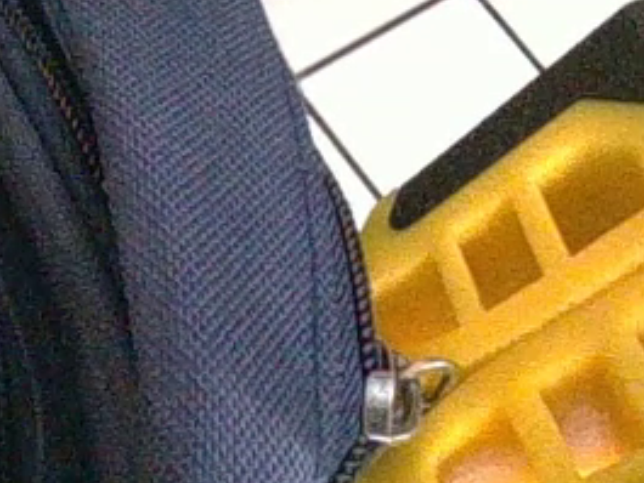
camera depth of pixel x=475, y=78 (cm):
43.7
pixel x=74, y=341 distance from viewpoint (cm):
9.3
larger camera distance pixel x=353, y=108 or pixel x=100, y=37:
pixel x=353, y=108
pixel x=351, y=151 → pixel x=61, y=268 length (cm):
32.0
depth reading for pixel x=351, y=151 (cm):
41.0
depth at pixel x=61, y=268 (cm):
9.4
pixel x=83, y=76 camera depth (cm):
9.4
